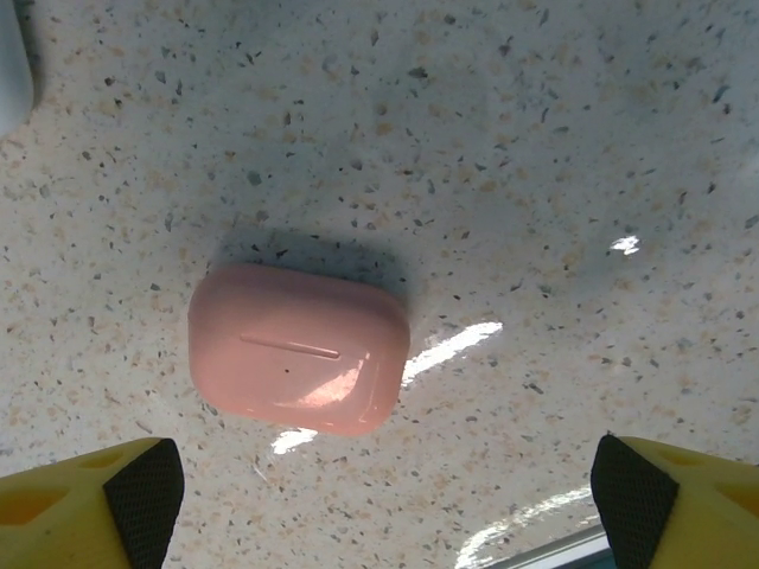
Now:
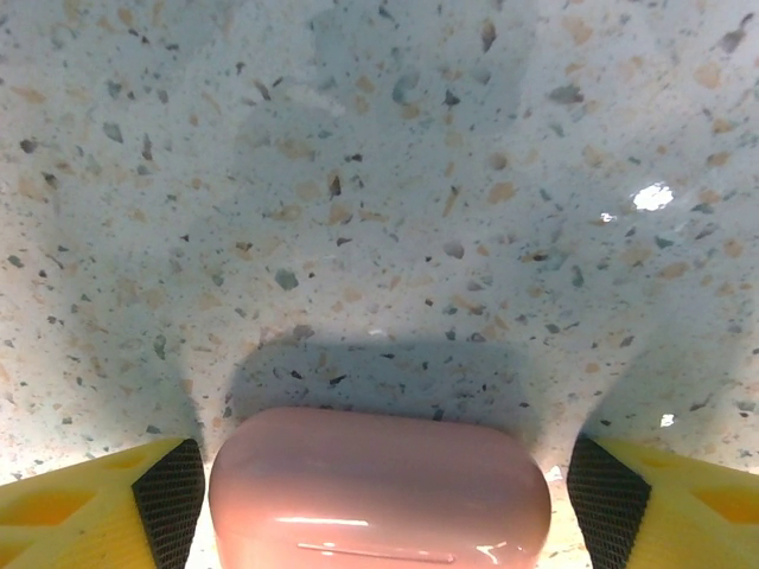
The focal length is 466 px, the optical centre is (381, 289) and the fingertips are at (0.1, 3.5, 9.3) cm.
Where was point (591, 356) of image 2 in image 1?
[443, 245]
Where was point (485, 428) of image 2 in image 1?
[375, 288]
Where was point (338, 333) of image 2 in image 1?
[284, 218]
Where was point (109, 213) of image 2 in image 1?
[150, 127]
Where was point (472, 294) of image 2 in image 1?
[367, 195]
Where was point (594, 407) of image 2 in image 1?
[448, 284]
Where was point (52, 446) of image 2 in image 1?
[83, 297]
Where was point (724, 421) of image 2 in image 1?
[533, 300]
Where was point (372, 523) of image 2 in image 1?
[291, 329]
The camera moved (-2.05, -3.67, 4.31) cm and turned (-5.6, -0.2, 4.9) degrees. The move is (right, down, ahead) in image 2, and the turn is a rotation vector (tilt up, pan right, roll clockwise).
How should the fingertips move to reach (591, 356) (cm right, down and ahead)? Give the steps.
In image 1: (443, 245)
Lens distortion: small
Corrected for the turn = (443, 245) rotated by (5.6, 0.2, -4.9) degrees = (440, 193)
Shift in y = 193 - 356 = -163 px
Pixels from centre = 193 - 289 = -96 px
Depth = (focal length × move down - pixels from centre × move ahead) / shift = (466 × (-3.67) - (-96) × 4.31) / (-163) = (-1710.22 - (-413.76)) / (-163) = -1296.46 / (-163) = 8.0 cm
Right of the camera = (x - centre x) × depth / focal length = (591 - 381) × 8.0 / 466 = 3.6 cm
Down from the camera = (y - centre y) × depth / focal length = (356 - 289) × 8.0 / 466 = 1.2 cm
Offset = (right, down, depth) - fingertips = (3.6, 1.2, 8.0) - (0.1, 3.5, 9.3) = (3.5, -2.3, -1.3) cm
Between the fingers? no
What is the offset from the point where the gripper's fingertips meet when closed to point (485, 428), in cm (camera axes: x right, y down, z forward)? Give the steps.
In image 1: (375, 288)
Lens distortion: small
Corrected for the turn = (375, 288) rotated by (5.6, 0.2, -4.9) degrees = (375, 243)
Shift in y = 243 - 428 = -185 px
Pixels from centre = 243 - 289 = -46 px
Depth = (focal length × move down - pixels from centre × move ahead) / shift = (466 × (-3.67) - (-46) × 4.31) / (-185) = (-1710.22 - (-198.26)) / (-185) = -1511.96 / (-185) = 8.2 cm
Right of the camera = (x - centre x) × depth / focal length = (485 - 381) × 8.2 / 466 = 1.8 cm
Down from the camera = (y - centre y) × depth / focal length = (428 - 289) × 8.2 / 466 = 2.4 cm
Offset = (right, down, depth) - fingertips = (1.8, 2.4, 8.2) - (0.1, 3.5, 9.3) = (1.7, -1.1, -1.1) cm
Between the fingers? maybe
